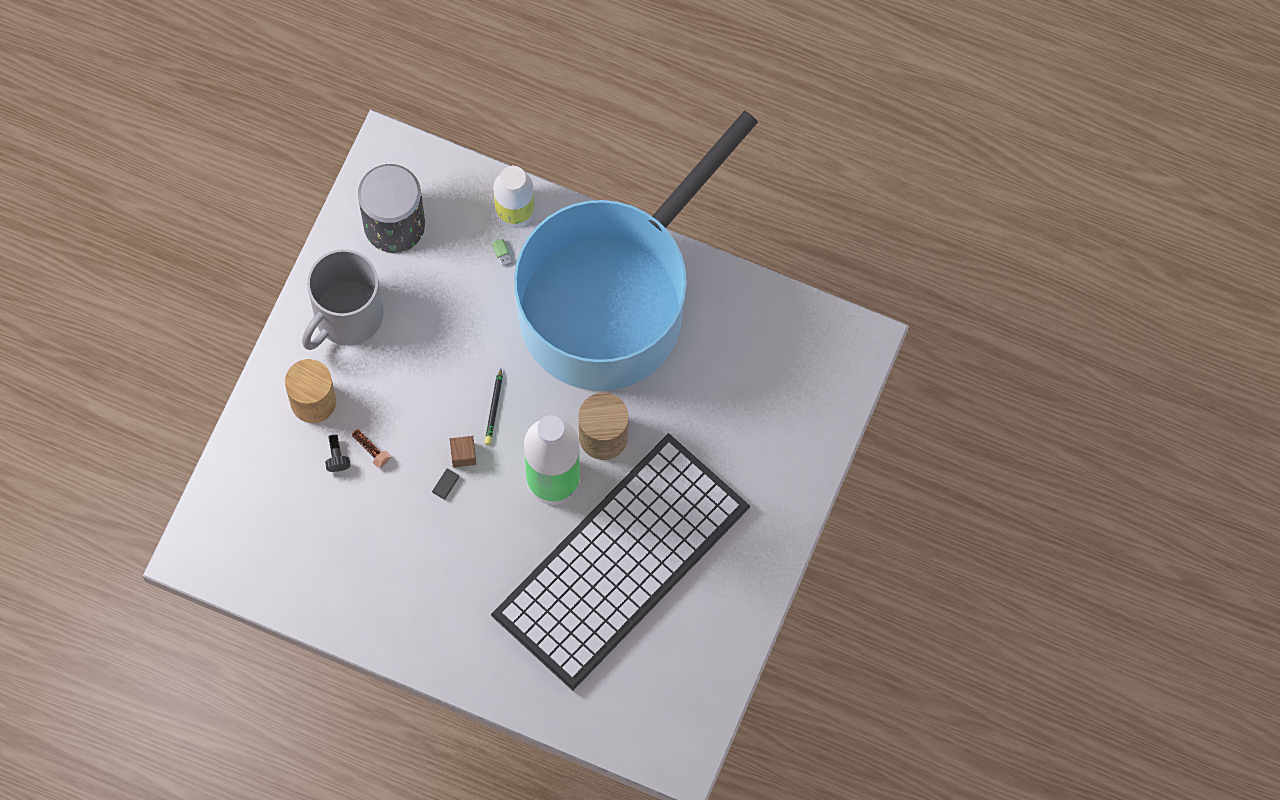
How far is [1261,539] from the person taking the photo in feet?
16.100

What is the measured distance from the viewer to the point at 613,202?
4.072 metres

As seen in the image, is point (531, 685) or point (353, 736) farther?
point (353, 736)

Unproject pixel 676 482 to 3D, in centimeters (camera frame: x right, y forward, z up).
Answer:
(4.3, 406.9, -9.6)

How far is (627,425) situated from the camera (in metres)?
4.037

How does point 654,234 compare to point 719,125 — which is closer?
point 654,234

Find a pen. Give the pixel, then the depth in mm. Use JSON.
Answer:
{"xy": [493, 408], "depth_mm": 4105}

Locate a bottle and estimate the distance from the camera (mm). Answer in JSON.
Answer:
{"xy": [552, 460], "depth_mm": 3933}

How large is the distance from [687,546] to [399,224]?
50.6 cm

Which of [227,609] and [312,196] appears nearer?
[227,609]

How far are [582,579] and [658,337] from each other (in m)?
0.293

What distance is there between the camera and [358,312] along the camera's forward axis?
4.039 meters

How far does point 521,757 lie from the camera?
480.0 cm

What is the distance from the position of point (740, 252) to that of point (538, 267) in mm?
910

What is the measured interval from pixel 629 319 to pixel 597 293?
5.0 centimetres

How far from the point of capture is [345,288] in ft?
13.628

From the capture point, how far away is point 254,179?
16.605 feet

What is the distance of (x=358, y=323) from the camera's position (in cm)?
407.2

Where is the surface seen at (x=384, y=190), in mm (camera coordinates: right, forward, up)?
(-299, 4079, 245)
